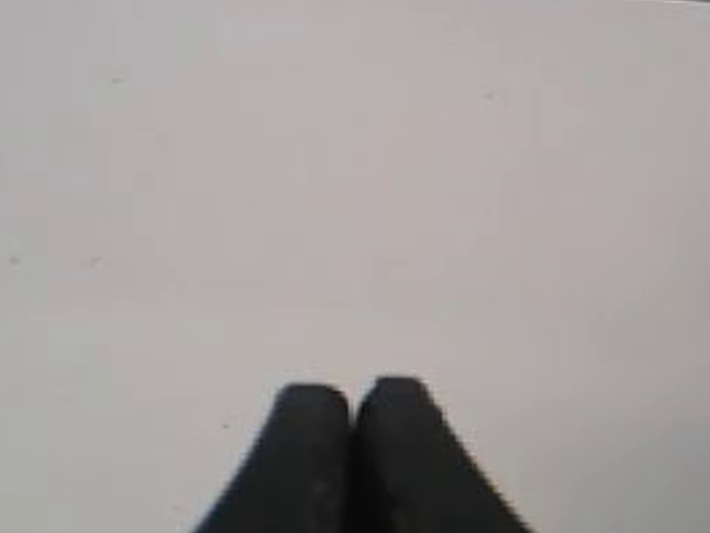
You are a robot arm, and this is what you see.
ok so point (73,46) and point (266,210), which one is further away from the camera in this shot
point (73,46)
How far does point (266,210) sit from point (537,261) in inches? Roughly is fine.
around 4 inches
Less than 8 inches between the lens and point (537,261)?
no
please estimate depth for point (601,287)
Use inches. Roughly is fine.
around 18 inches
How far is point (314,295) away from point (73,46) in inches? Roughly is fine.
around 8 inches
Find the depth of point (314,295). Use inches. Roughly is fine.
around 18 inches
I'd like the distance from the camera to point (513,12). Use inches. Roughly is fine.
around 26 inches
